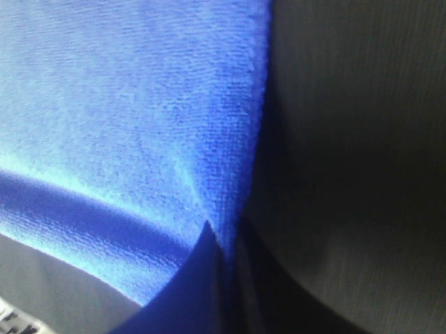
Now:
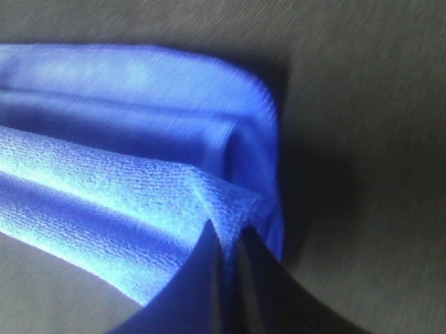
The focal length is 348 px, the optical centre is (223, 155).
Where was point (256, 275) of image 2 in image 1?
on the gripper
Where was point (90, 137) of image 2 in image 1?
out of view
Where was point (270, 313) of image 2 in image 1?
on the gripper
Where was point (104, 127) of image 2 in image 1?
out of view
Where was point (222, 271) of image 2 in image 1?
on the gripper
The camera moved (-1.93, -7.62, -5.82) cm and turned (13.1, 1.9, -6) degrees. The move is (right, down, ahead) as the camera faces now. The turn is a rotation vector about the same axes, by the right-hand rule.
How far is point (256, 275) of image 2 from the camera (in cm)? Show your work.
Match in image 1: it moves with the camera, so can't triangulate
Depth ≈ 8.2 cm
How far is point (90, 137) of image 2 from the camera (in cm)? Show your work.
Match in image 1: out of view, so can't triangulate
Depth ≈ 17.9 cm
